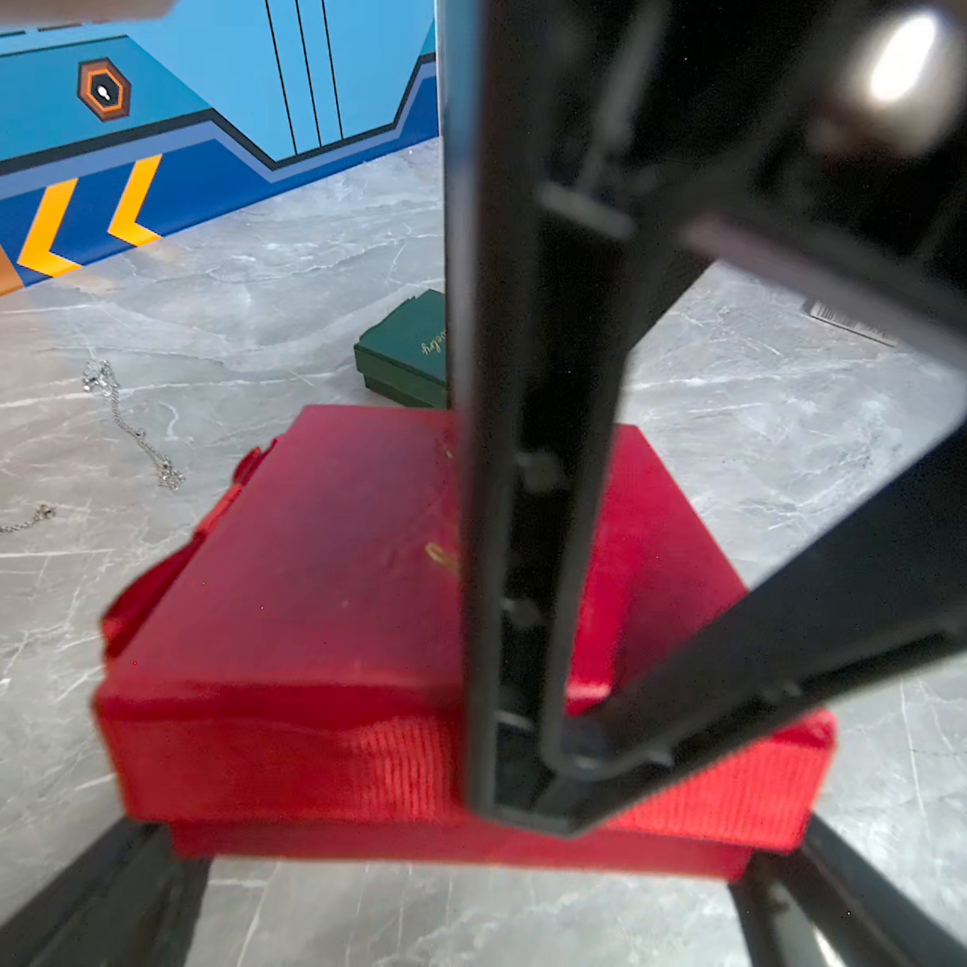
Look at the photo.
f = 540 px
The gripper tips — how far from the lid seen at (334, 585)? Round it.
2in
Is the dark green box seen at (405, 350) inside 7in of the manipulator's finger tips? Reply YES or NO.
NO
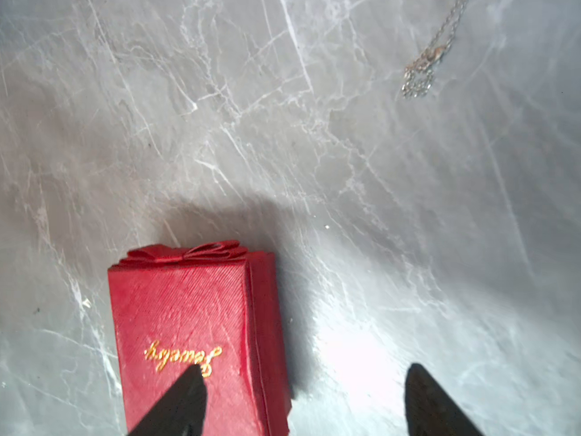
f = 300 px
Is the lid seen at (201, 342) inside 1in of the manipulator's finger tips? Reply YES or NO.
NO
